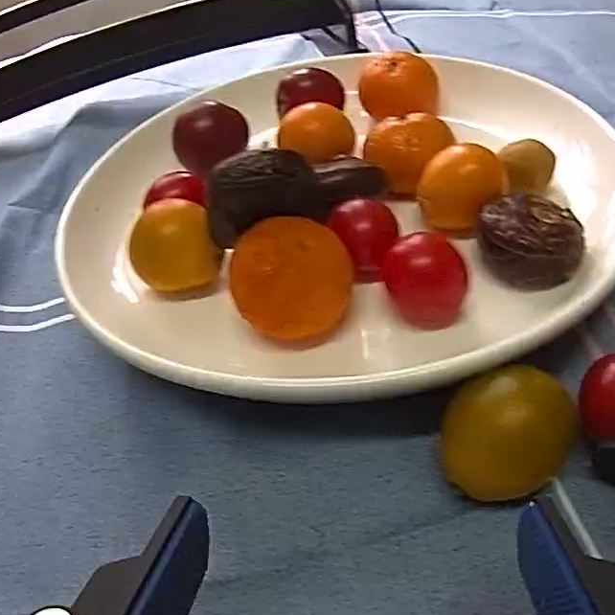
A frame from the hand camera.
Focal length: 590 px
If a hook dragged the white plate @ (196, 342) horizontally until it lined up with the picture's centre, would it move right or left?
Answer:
right
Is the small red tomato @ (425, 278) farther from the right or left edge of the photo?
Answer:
left
